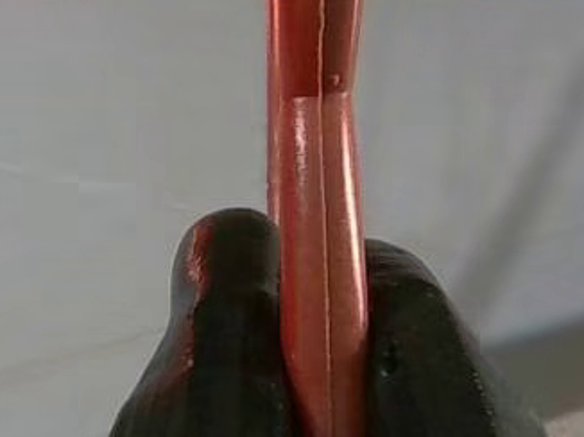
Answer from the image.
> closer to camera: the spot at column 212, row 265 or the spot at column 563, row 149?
the spot at column 212, row 265
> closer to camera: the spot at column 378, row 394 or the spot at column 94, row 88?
the spot at column 378, row 394
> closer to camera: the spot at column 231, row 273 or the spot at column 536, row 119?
the spot at column 231, row 273
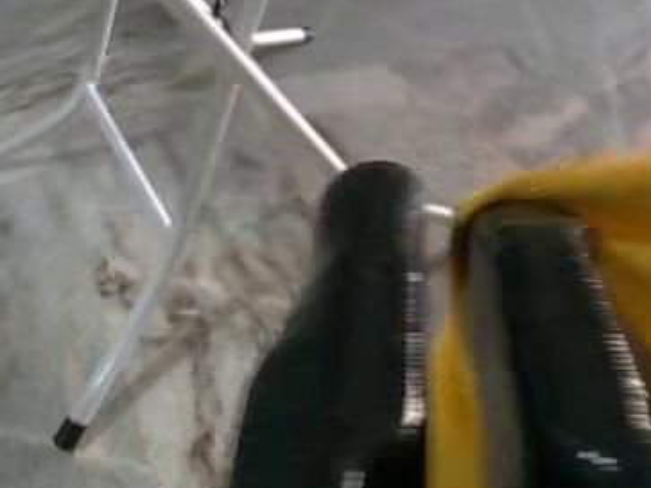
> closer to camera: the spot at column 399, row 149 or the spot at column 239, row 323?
the spot at column 239, row 323
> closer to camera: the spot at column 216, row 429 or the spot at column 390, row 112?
the spot at column 216, row 429
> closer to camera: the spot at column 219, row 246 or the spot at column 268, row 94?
the spot at column 268, row 94
